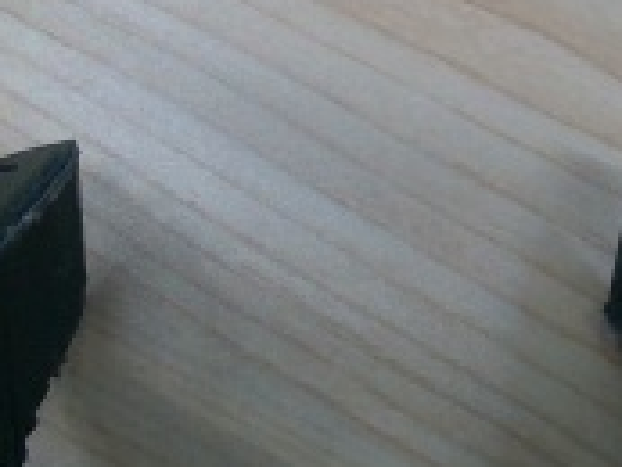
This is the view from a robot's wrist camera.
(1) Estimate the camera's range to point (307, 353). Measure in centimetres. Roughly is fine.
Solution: approx. 10cm
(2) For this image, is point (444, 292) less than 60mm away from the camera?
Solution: no
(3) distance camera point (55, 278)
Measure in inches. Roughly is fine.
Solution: approx. 3in
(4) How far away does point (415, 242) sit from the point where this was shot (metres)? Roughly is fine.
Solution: approx. 0.11m
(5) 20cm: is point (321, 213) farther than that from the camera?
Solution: no
